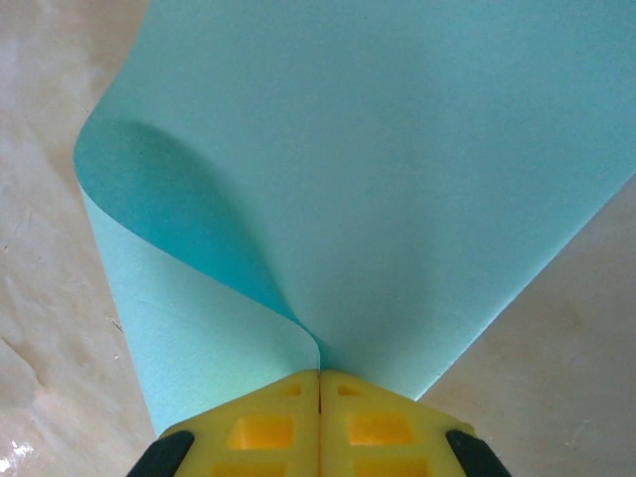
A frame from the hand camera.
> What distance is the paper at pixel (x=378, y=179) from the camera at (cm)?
7.7 cm
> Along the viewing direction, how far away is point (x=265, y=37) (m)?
0.078 m
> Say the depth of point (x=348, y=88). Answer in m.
0.075 m
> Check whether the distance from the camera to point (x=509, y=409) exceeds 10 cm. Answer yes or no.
no
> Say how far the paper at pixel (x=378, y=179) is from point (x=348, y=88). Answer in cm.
1.8 cm
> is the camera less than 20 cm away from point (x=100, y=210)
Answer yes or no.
yes
